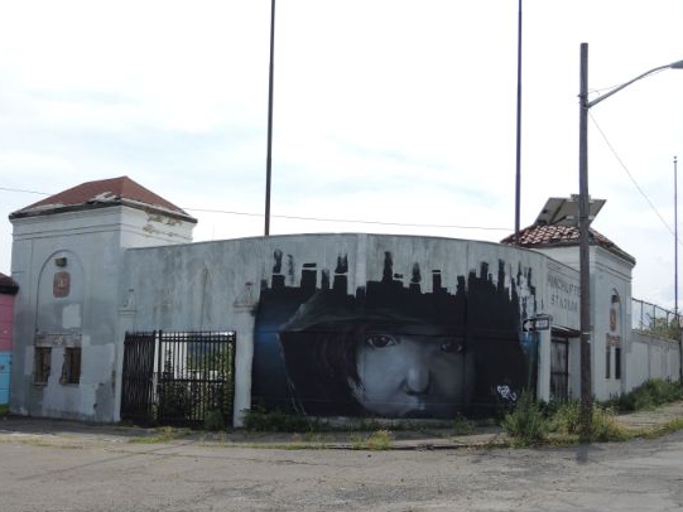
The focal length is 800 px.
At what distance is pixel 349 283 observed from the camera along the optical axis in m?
18.6

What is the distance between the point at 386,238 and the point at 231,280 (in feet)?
12.9

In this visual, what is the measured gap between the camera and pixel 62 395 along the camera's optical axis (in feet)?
71.0

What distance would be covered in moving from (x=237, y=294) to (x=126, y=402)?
4.33 metres

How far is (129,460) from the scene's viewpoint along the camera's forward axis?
45.0 ft

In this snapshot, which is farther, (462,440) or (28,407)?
(28,407)

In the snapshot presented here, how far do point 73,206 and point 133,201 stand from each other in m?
1.80

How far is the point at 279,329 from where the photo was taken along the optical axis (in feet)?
61.5

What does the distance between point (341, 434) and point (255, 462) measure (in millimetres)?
4153

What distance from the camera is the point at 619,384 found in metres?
27.7

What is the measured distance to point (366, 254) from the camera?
1872 cm

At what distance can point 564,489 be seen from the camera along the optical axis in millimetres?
10313

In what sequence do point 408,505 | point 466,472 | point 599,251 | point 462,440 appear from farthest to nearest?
point 599,251
point 462,440
point 466,472
point 408,505

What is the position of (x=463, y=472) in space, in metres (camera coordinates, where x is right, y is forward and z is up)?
(1.88, 12.18, -3.32)

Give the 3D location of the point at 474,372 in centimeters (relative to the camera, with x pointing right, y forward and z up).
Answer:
(316, 1910, -280)

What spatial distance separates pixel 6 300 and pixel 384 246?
11.8m

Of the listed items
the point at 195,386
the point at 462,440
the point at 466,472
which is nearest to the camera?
the point at 466,472

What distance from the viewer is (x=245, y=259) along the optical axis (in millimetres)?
19407

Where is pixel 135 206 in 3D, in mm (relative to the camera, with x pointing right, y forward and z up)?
(-5621, 21654, 1359)

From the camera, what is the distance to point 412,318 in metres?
18.7

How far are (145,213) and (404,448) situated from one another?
1056 cm

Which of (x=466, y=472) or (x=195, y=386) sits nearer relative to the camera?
(x=466, y=472)
